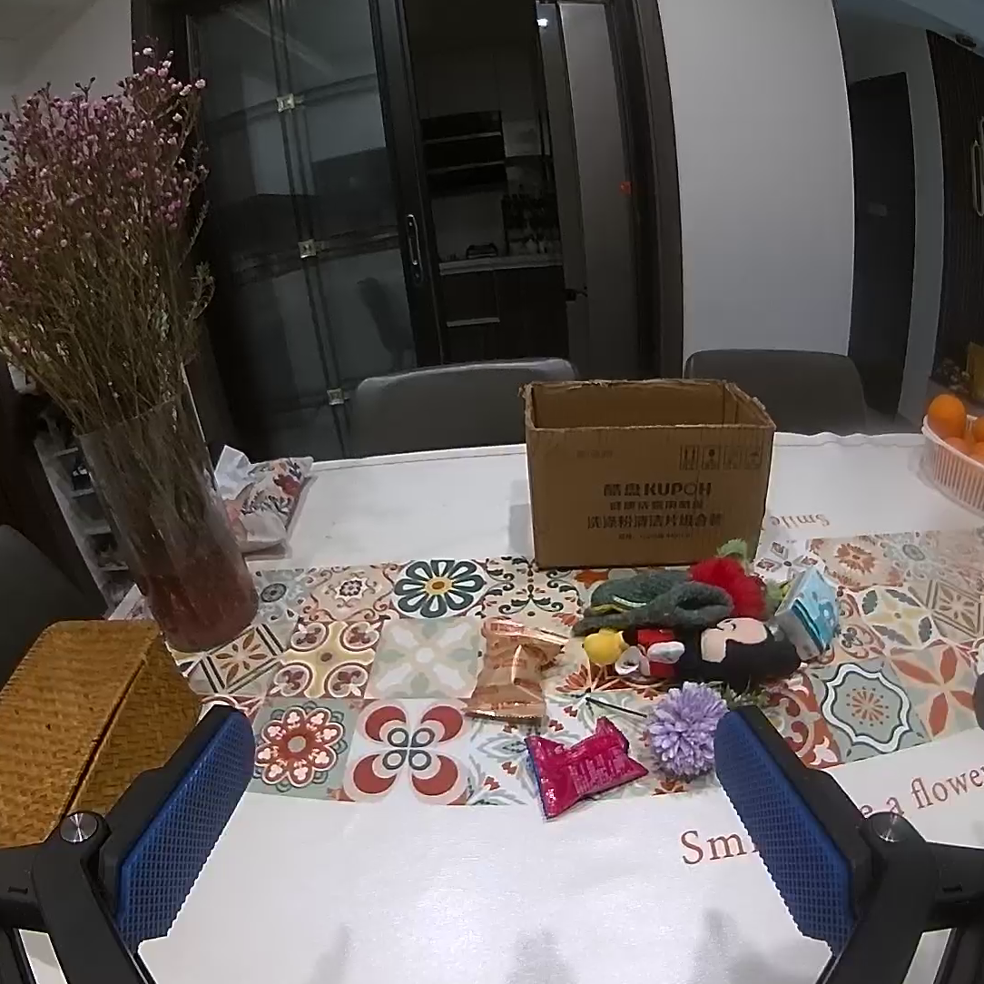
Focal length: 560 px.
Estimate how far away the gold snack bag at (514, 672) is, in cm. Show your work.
Actual span ≈ 7.7 cm
Opposite edges: (503, 720), (525, 626)
Apparent span = √((525 − 503)² + (720 − 626)²) = 97 px
Distance from the camera = focal length × actual span / apparent span = 560 × 7.7 / 97 = 44.5 cm
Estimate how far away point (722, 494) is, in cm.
49.5
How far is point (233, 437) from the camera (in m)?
1.821
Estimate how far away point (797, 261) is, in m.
1.312
